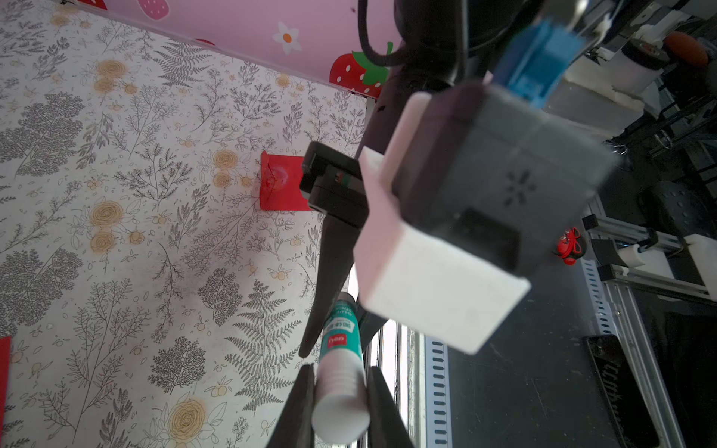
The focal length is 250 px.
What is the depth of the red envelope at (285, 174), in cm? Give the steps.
Actual size ≈ 10.4 cm
Edges: (285, 210), (286, 155)
Size in the image = sqrt((286 - 285)^2 + (210 - 155)^2) = 55 px
Depth = focal length * actual size / size in the image = 250 * 10.4 / 55 = 47.3 cm
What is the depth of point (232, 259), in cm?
38.2
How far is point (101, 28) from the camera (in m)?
0.487
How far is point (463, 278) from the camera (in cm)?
5.4
